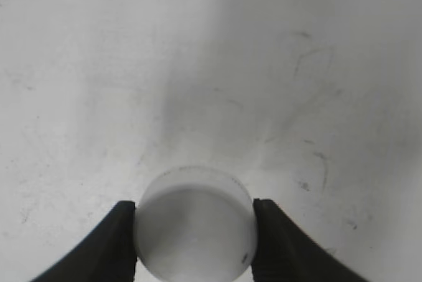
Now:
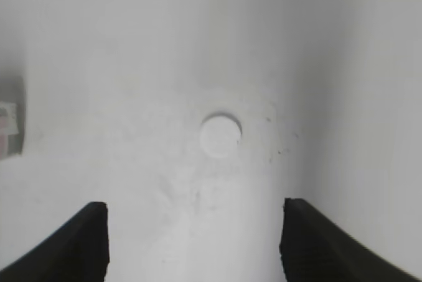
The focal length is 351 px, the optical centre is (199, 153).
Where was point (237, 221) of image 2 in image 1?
out of view
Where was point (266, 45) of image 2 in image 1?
[336, 32]
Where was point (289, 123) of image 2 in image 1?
[346, 203]
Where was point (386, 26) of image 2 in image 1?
out of view
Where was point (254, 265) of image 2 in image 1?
out of view
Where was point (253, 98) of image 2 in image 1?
[283, 142]
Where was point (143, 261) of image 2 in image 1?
out of view
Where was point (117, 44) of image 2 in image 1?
out of view
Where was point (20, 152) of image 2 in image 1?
out of view
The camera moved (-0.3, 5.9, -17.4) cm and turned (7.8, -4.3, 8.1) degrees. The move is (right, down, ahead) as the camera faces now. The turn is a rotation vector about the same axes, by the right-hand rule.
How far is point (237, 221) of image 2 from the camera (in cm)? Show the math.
Match in image 1: out of view, so can't triangulate
Depth by eye: about 33.9 cm
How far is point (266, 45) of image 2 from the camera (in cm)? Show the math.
Match in image 1: (336, 32)
Lens distortion: small
Corrected for the turn = (336, 32) rotated by (-7.8, 4.3, -8.1) degrees = (346, 61)
Disparity in x = 346 - 266 = 80 px
Pixels from centre = 346 - 199 = 147 px
Depth = (focal length * move right - pixels from centre * move ahead) / disparity = (351 * (-0.3) - 147 * (-17.4)) / 80 = (-105.3 - (-2557.8)) / 80 = 2452.5 / 80 = 30.7 cm
